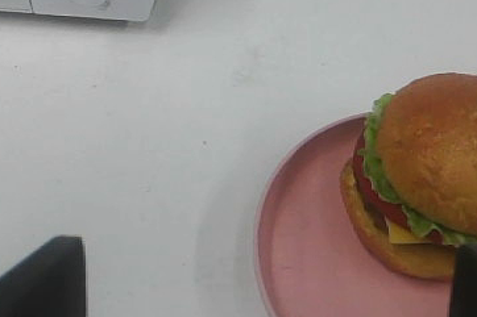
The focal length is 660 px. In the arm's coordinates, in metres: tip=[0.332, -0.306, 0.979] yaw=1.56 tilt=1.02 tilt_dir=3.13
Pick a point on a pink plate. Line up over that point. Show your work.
Pink plate: pixel (315, 312)
Spot straight below the gripper: below the image
Error right in the image ≈ 0.030 m
Error up in the image ≈ 0.089 m
Image right, in the arm's axes = (cos(yaw), sin(yaw)) = (cos(1.56), sin(1.56)) = (0.011, 1.000)
Image up, in the arm's axes = (-sin(yaw), cos(yaw)) = (-1.000, 0.011)
Move = error right × image right + error up × image up = 0.030 × (0.011, 1.000) + 0.089 × (-1.000, 0.011) = (-0.089, 0.031) m
Target = tip + move = (0.332, -0.306) + (-0.089, 0.031) = (0.243, -0.275) m
Distance to move = √((-0.089)² + 0.031²) = 0.094 m
Already lined up (within 0.02 m)? 0.094 ≥ 0.02, so no
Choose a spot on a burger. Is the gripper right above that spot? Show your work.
Burger: pixel (453, 176)
Spot straight below the gripper: below the image
Error right in the image ≈ 0.098 m
Error up in the image ≈ 0.131 m
Image right, in the arm's axes = (cos(yaw), sin(yaw)) = (cos(1.56), sin(1.56)) = (0.011, 1.000)
Image up, in the arm's axes = (-sin(yaw), cos(yaw)) = (-1.000, 0.011)
Move = error right × image right + error up × image up = 0.098 × (0.011, 1.000) + 0.131 × (-1.000, 0.011) = (-0.130, 0.099) m
Target = tip + move = (0.332, -0.306) + (-0.130, 0.099) = (0.202, -0.207) m
Distance to move = √((-0.130)² + 0.099²) = 0.163 m
Lined up (within 0.02 m)? 0.163 ≥ 0.02, so no
